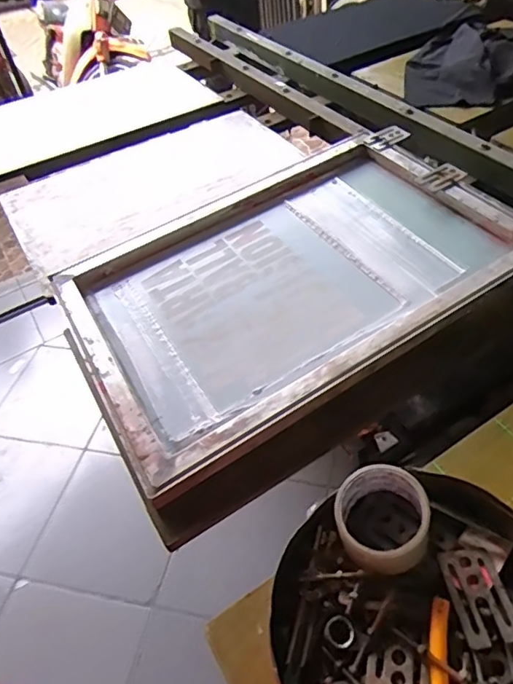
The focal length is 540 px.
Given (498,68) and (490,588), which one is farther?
(498,68)

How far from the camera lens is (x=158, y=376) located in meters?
0.749

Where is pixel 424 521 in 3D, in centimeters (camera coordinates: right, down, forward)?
(15.5, 16.3, 50.2)

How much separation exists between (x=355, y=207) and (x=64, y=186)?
64.3cm

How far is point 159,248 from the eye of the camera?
934 mm

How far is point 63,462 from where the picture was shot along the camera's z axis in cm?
180.8

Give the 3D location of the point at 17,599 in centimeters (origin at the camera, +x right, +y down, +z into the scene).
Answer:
(-62.9, 67.6, 152.9)

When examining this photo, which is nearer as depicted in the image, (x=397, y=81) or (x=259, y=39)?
(x=397, y=81)

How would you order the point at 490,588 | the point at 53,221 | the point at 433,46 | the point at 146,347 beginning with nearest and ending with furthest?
the point at 490,588
the point at 146,347
the point at 53,221
the point at 433,46

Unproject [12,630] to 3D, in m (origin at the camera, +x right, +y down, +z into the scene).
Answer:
(-0.626, 0.737, 1.498)

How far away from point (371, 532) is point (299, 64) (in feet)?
4.009

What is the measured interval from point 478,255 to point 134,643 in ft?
4.163

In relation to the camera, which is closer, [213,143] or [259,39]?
[213,143]

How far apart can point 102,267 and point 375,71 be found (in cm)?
95.6

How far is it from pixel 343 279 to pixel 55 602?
1.231 metres

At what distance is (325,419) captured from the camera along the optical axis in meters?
0.671

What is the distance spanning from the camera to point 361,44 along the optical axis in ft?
5.351

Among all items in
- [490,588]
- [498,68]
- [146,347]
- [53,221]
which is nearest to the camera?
[490,588]

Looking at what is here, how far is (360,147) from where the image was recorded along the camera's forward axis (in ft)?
3.301

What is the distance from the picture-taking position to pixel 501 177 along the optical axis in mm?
971

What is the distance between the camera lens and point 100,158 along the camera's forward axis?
4.095 ft

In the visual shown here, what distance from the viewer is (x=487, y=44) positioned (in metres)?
1.296

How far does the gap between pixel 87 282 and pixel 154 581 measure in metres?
0.941
